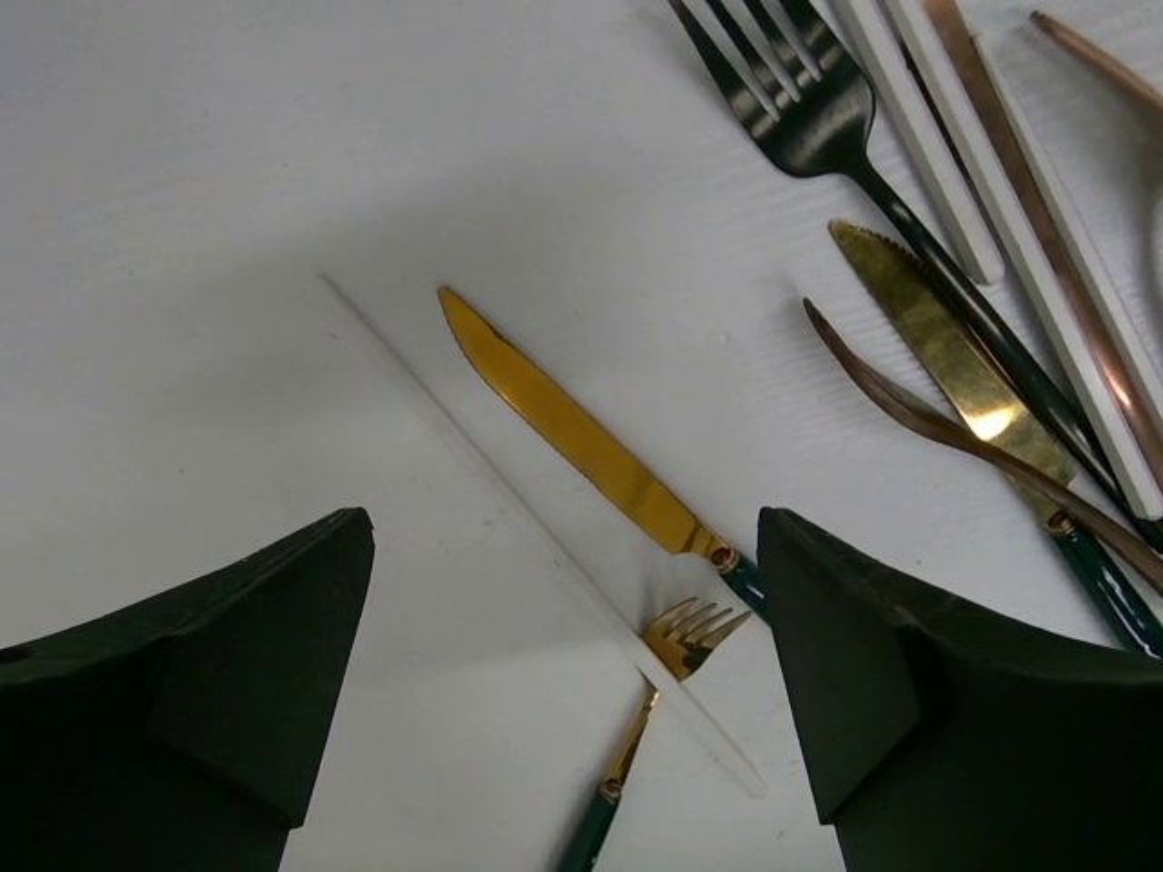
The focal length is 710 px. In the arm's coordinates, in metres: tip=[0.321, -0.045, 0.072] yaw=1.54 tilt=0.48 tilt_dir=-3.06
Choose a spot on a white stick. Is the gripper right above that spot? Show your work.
White stick: at (529, 527)
Going straight down, the gripper lands at: (578, 420)
Error right in the image ~ -0.016 m
Error up in the image ~ -0.038 m
Image right, in the arm's axes = (cos(yaw), sin(yaw)) = (cos(1.54), sin(1.54)) = (0.031, 1.000)
Image up, in the arm's axes = (-sin(yaw), cos(yaw)) = (-1.000, 0.031)
Move = error right * image right + error up * image up = -0.016 * (0.031, 1.000) + (-0.038) * (-1.000, 0.031) = (0.038, -0.017) m
Goal = tip + move = (0.321, -0.045) + (0.038, -0.017) = (0.359, -0.062) m
Length of the move = sqrt(0.038**2 + (-0.017)**2) = 0.042 m
Lined up (within 0.02 m)? 0.042 >= 0.02, so no
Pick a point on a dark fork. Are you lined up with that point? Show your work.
Dark fork: at (800, 109)
Going straight down, the gripper lands at: (578, 420)
Error right in the image ~ 0.053 m
Error up in the image ~ 0.080 m
Image right, in the arm's axes = (cos(yaw), sin(yaw)) = (cos(1.54), sin(1.54)) = (0.031, 1.000)
Image up, in the arm's axes = (-sin(yaw), cos(yaw)) = (-1.000, 0.031)
Move = error right * image right + error up * image up = 0.053 * (0.031, 1.000) + 0.080 * (-1.000, 0.031) = (-0.078, 0.055) m
Goal = tip + move = (0.321, -0.045) + (-0.078, 0.055) = (0.243, 0.010) m
Length of the move = sqrt((-0.078)**2 + 0.055**2) = 0.095 m
Lined up (within 0.02 m)? 0.095 >= 0.02, so no
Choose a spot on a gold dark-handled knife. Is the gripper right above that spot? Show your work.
Gold dark-handled knife: at (936, 335)
Going straight down, the gripper lands at: (578, 420)
Error right in the image ~ 0.094 m
Error up in the image ~ 0.027 m
Image right, in the arm's axes = (cos(yaw), sin(yaw)) = (cos(1.54), sin(1.54)) = (0.031, 1.000)
Image up, in the arm's axes = (-sin(yaw), cos(yaw)) = (-1.000, 0.031)
Move = error right * image right + error up * image up = 0.094 * (0.031, 1.000) + 0.027 * (-1.000, 0.031) = (-0.024, 0.095) m
Goal = tip + move = (0.321, -0.045) + (-0.024, 0.095) = (0.297, 0.050) m
Length of the move = sqrt((-0.024)**2 + 0.095**2) = 0.098 m
Lined up (within 0.02 m)? 0.098 >= 0.02, so no
